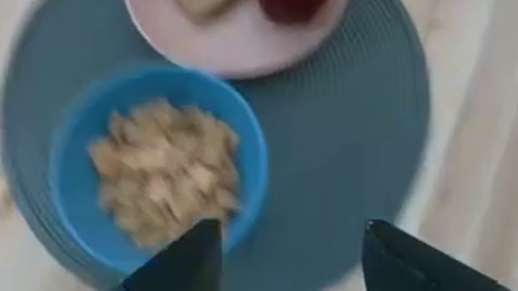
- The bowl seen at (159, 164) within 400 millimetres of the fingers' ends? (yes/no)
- yes
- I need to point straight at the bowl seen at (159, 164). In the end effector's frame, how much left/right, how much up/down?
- 77 millimetres to the left, 81 millimetres down
